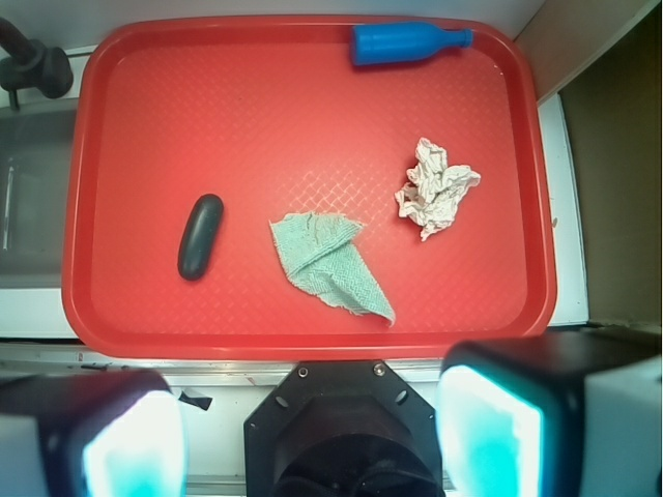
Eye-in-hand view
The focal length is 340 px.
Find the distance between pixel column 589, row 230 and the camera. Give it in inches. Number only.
11.4
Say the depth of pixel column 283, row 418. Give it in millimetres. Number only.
251
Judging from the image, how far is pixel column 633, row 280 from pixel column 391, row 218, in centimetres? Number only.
19.7
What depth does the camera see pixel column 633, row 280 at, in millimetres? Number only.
245
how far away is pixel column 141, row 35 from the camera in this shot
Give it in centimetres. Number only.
29.3
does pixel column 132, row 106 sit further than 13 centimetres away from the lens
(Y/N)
Y.
